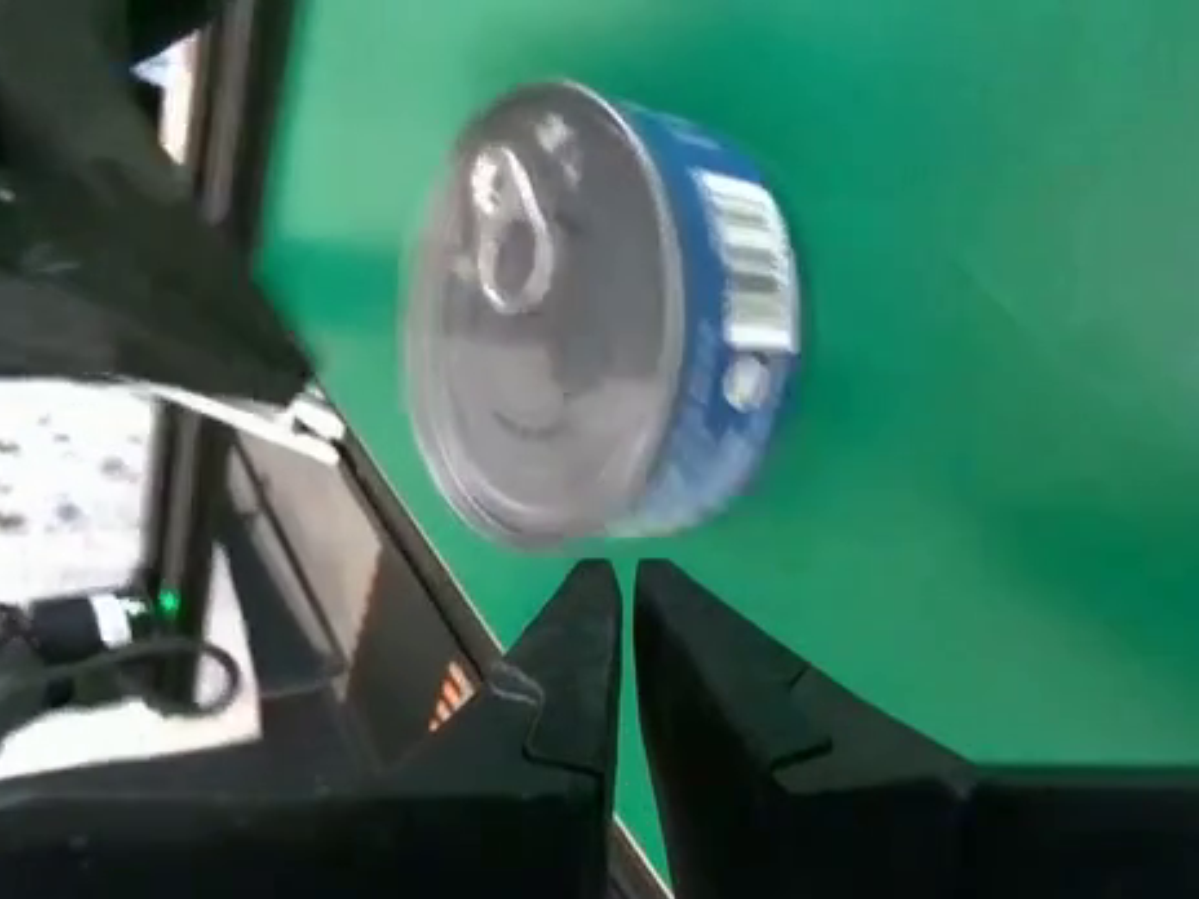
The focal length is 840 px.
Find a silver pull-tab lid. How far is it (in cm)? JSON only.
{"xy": [518, 300], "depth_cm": 15.3}
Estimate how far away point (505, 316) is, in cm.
15.6
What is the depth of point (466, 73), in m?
0.24
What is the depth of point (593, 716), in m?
0.07
